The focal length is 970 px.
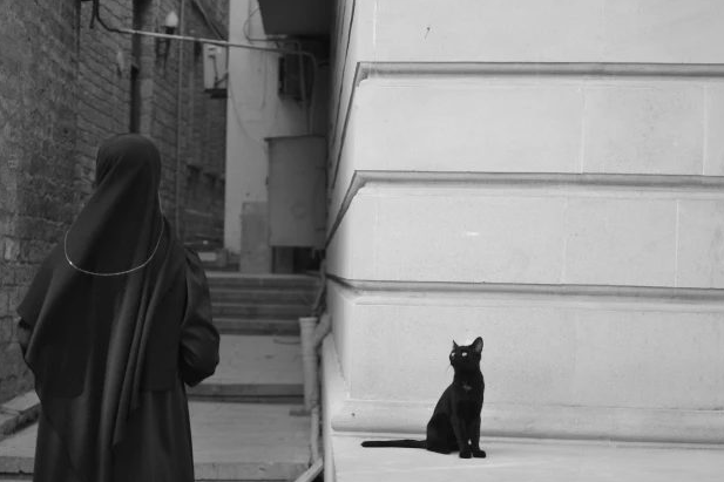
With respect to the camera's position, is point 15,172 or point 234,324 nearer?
point 15,172

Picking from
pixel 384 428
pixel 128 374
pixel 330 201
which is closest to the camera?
pixel 128 374

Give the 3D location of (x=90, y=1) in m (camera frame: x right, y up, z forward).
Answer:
(-3.19, 2.82, 11.42)

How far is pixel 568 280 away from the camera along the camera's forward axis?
407 cm

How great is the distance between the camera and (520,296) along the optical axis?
4092 mm

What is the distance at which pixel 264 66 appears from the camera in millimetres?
16878

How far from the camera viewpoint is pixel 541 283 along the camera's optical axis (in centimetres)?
407

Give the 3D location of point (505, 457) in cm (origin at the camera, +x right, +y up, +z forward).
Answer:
(55, -83, 367)

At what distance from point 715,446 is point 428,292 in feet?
4.42

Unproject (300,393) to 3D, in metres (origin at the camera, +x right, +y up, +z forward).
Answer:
(-0.60, -1.49, 9.38)

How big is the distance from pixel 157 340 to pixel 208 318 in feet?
0.63

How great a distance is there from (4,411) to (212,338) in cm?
550

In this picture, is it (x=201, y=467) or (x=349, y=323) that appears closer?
(x=349, y=323)

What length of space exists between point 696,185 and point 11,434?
20.0 ft

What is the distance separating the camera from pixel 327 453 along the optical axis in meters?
4.77

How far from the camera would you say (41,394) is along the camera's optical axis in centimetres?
312

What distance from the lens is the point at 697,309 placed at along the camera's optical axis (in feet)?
13.3

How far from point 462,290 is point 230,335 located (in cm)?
904

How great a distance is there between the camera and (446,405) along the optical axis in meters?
3.64

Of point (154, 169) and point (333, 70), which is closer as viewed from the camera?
point (154, 169)

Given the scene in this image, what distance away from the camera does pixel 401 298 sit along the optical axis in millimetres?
4075

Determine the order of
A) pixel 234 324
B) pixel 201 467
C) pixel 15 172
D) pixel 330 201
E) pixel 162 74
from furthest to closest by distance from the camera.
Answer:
pixel 162 74
pixel 234 324
pixel 330 201
pixel 15 172
pixel 201 467

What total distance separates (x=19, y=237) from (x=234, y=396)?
253 centimetres
